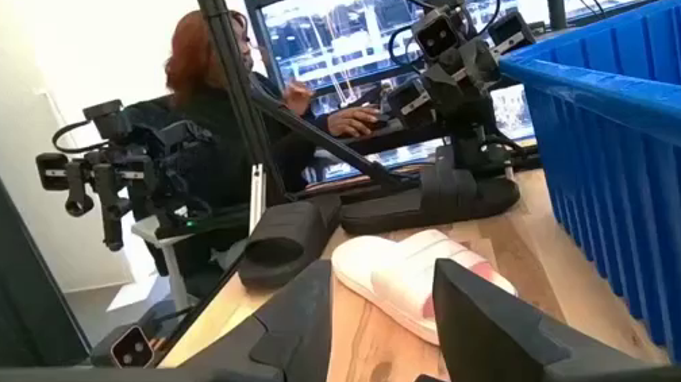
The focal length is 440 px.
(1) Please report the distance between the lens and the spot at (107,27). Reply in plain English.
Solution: The camera is 2.411m from the spot at (107,27).
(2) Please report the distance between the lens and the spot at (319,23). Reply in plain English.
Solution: The camera is 3.363m from the spot at (319,23).
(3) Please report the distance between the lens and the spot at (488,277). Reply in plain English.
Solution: The camera is 0.375m from the spot at (488,277).
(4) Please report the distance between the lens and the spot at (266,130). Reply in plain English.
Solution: The camera is 0.837m from the spot at (266,130).
